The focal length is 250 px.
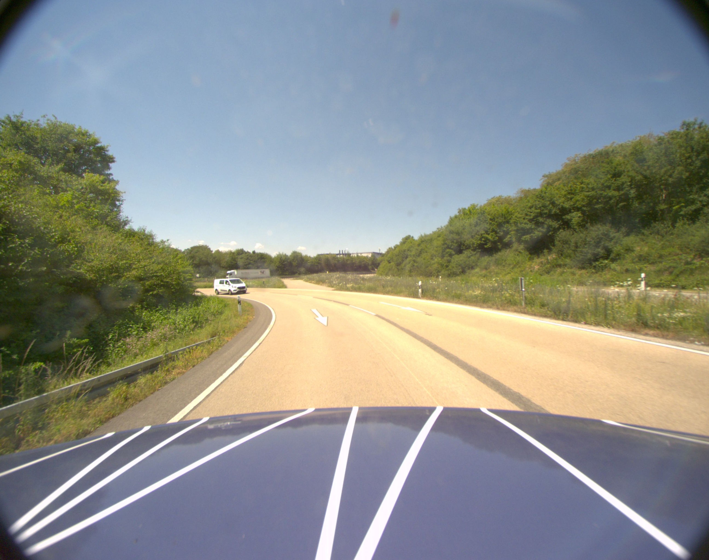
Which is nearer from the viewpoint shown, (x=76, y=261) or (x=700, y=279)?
(x=76, y=261)

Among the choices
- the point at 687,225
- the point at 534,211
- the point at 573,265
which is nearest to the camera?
the point at 687,225

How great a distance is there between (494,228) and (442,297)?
3106 centimetres

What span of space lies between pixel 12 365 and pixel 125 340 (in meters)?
2.57

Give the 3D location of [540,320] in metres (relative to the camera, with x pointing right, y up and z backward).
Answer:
(5.66, -1.15, -7.65)

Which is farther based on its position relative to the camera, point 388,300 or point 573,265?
point 573,265

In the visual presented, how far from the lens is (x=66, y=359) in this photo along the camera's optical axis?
15.8 feet

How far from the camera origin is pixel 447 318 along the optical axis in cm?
889

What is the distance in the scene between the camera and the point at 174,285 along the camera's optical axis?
1278 centimetres

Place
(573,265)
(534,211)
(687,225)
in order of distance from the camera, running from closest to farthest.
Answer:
(687,225) → (573,265) → (534,211)

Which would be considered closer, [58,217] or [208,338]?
[208,338]

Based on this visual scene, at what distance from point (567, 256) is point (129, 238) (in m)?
37.7

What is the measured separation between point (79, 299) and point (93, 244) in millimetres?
3481

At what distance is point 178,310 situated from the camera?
11960mm

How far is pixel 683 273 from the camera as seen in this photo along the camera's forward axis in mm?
16544

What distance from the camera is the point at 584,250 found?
23437 millimetres

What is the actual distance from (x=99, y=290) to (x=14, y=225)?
2.32m

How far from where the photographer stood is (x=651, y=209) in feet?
71.7

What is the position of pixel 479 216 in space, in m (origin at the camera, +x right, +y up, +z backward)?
(21.17, 11.26, -42.63)

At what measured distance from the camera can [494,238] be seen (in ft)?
124

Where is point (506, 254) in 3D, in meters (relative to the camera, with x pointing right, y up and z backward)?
(22.14, 4.15, -36.55)

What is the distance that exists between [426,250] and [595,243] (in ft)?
119

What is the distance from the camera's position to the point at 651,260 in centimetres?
1793
